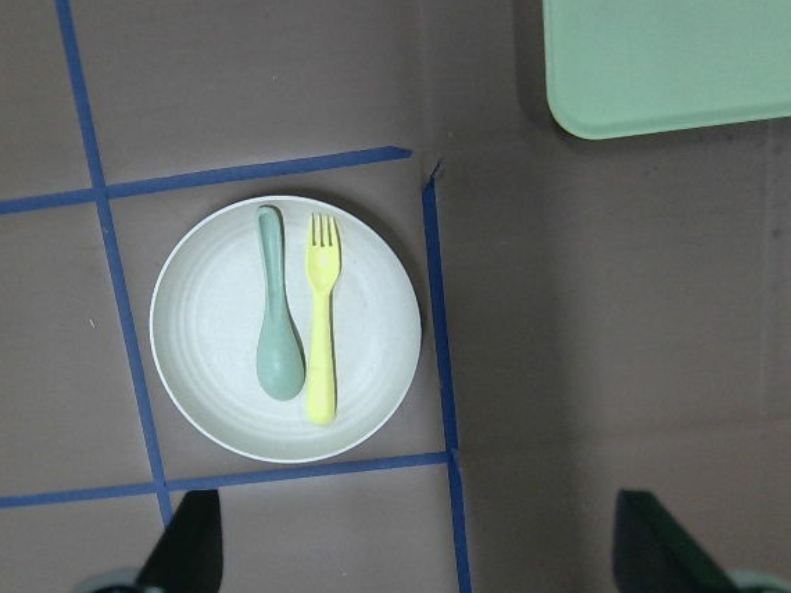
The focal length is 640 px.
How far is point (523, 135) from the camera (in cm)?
46.8
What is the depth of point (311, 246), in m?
0.485
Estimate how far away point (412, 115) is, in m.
0.471
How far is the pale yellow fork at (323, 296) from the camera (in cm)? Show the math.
True span: about 16.7 cm
Edges: (323, 214), (323, 425)
Span in pixels = 425 - 214 = 211 px
Depth = focal length * true span / span in pixels = 640 * 16.7 / 211 = 50.7 cm
